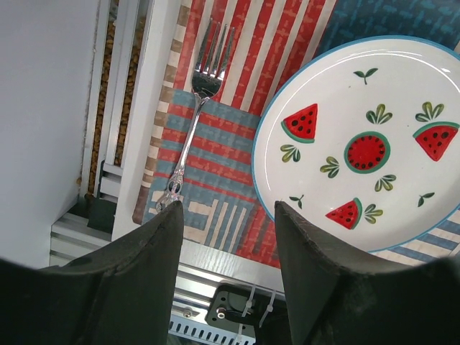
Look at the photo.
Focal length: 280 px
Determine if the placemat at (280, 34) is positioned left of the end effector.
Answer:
no
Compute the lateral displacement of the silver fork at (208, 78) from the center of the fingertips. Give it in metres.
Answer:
0.017 left
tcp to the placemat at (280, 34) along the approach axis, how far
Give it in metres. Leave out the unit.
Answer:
0.155
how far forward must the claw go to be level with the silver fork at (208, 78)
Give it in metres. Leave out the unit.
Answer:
0.140
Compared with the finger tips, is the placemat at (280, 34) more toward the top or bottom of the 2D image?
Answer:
top
